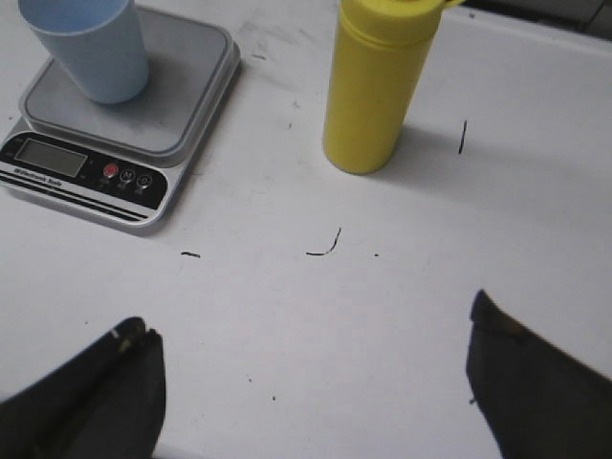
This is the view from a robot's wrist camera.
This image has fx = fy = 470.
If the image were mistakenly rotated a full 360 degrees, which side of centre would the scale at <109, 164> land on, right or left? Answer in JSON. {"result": "left"}
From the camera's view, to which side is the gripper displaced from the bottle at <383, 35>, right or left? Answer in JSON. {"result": "left"}
